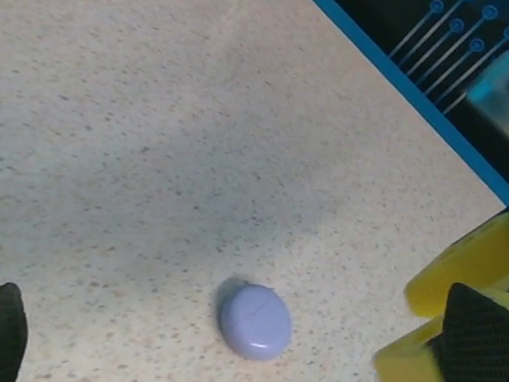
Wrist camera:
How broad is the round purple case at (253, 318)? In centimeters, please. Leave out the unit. 5.0
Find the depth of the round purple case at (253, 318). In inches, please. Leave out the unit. 13.1
